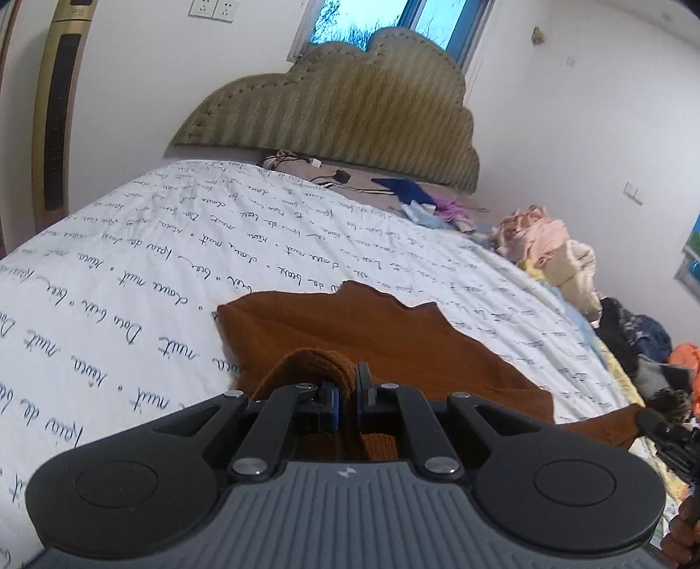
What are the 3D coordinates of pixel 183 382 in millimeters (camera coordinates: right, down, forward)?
(-151, 87, 270)

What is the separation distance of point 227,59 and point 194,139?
0.327 m

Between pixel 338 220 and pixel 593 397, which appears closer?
pixel 593 397

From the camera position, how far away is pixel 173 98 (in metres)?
0.891

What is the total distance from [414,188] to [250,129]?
0.719 metres

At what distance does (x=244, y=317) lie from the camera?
1.149 ft

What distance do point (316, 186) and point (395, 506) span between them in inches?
31.61

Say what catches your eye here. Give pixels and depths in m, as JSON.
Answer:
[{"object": "padded olive headboard", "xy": [350, 110], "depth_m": 1.325}, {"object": "brown knitted sweater", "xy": [394, 337], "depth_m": 0.441}]

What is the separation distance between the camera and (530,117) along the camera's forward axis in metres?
1.954

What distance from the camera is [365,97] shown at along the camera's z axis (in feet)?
4.331

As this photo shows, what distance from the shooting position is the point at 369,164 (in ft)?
5.275

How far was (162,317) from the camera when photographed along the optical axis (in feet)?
1.014

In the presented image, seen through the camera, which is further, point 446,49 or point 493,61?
point 493,61

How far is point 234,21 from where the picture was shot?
0.824 metres

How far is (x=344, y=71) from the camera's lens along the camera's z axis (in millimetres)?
1176

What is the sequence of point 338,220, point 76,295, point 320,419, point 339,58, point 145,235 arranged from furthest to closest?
point 339,58 > point 338,220 > point 145,235 > point 76,295 > point 320,419

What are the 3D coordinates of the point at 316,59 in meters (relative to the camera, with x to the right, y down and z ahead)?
(-0.116, -0.925, 1.076)

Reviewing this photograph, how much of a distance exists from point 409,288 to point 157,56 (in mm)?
1094
